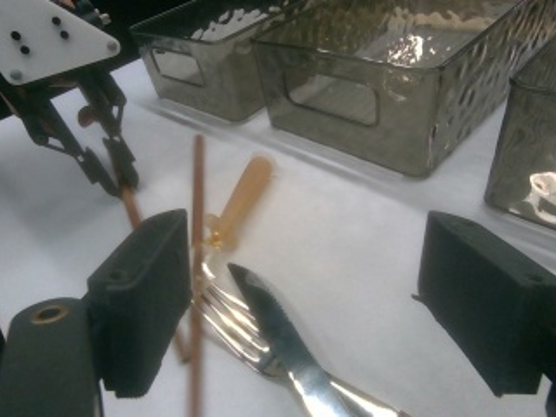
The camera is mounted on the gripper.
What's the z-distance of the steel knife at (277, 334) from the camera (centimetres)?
18.4 cm.

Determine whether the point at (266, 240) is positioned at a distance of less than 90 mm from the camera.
Nope.

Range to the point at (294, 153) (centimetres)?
30.2 cm.

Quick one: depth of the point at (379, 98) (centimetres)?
23.1 cm.

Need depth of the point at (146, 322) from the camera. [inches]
2.7 in.

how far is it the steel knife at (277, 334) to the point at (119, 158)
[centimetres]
18.8 cm.

